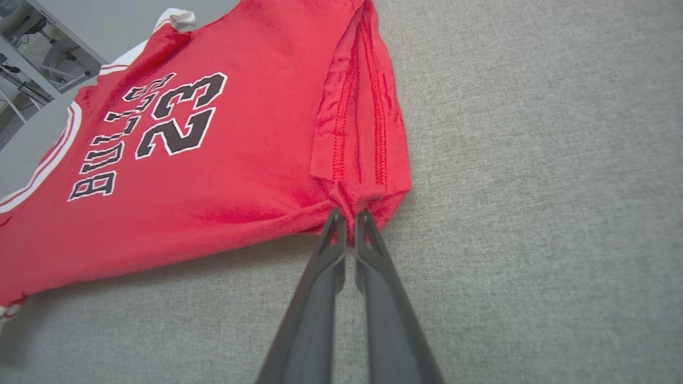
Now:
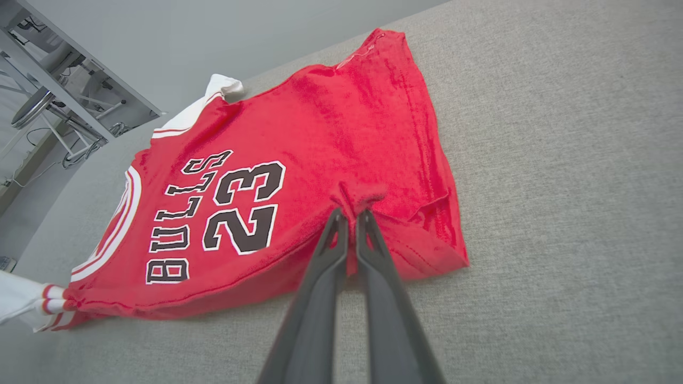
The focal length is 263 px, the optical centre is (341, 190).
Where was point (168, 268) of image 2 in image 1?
[95, 182]
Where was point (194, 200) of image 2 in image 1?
[132, 120]
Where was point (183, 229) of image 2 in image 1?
[118, 146]
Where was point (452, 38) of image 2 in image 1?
out of view
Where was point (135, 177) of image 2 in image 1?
[77, 110]
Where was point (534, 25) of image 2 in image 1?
out of view
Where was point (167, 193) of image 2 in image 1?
[106, 119]
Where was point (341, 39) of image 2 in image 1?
out of view
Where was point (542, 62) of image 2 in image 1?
out of view
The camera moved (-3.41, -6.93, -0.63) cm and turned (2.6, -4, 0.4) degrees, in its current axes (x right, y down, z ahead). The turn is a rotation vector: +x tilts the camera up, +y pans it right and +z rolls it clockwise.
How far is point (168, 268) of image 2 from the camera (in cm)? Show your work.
Same point in image 1: (95, 182)
Lens distortion: too large to triangulate
Estimated depth: about 24.6 cm
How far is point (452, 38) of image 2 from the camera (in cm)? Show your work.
Same point in image 1: out of view, so can't triangulate
Estimated depth: about 26.8 cm
